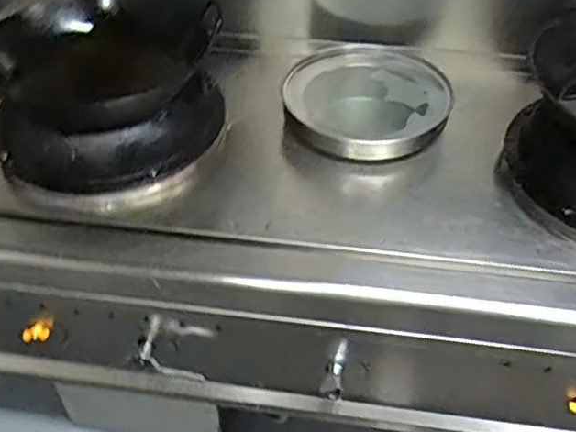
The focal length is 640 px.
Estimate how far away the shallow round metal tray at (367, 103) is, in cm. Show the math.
Opposite edges: (282, 101), (454, 101)
Physical span ≈ 33.0 cm
Apparent span = 454 − 282 = 172 px
Depth = focal length × physical span ÷ apparent span = 640 × 33.0 ÷ 172 = 122.8 cm
